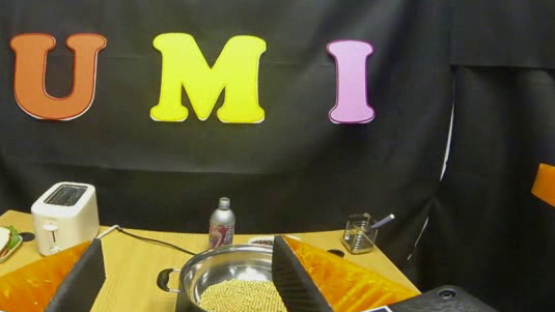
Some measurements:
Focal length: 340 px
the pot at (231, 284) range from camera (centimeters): 59.5
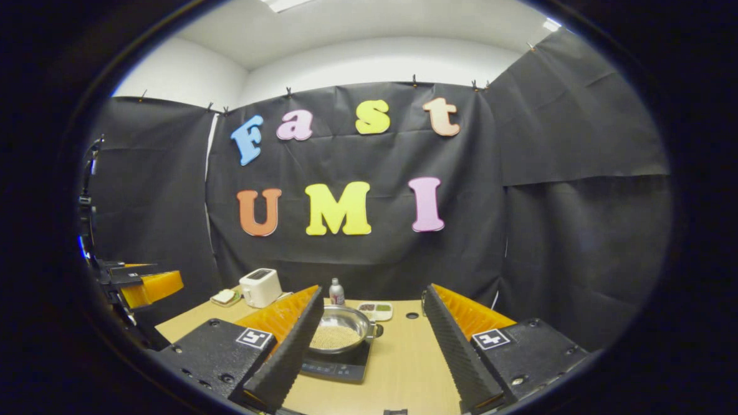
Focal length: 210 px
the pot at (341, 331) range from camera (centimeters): 56.7
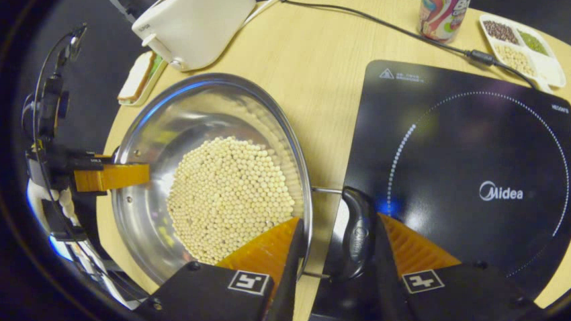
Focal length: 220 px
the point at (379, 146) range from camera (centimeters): 17.1
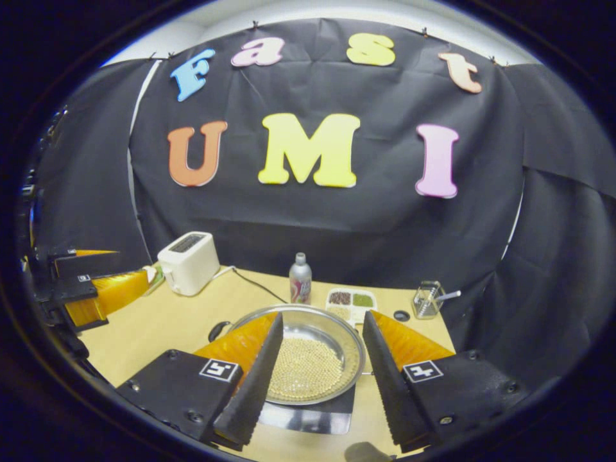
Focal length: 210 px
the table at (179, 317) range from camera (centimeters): 48.2
